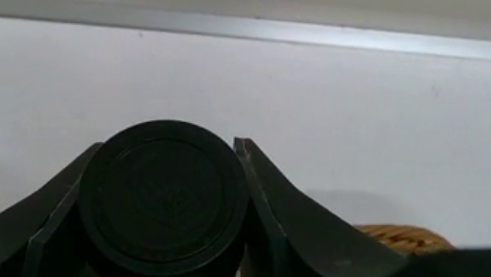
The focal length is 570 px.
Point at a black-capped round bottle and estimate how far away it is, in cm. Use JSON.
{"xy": [162, 205], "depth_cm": 10.3}
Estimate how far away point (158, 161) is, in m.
0.108
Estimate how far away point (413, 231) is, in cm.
35.6
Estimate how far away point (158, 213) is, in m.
0.102
